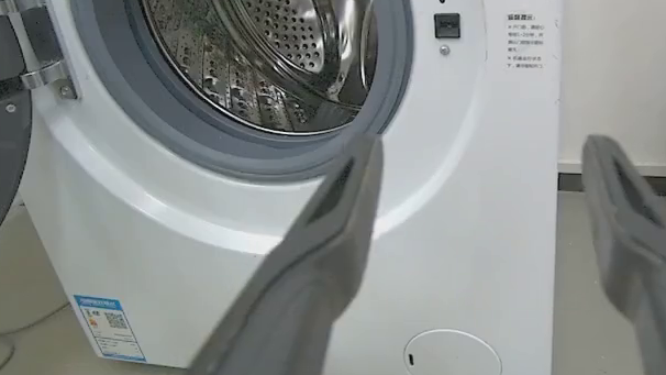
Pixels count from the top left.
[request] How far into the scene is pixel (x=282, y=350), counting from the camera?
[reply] 3.0 in
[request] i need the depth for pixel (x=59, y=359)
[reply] 36.4 in
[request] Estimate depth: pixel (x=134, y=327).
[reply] 31.1 in
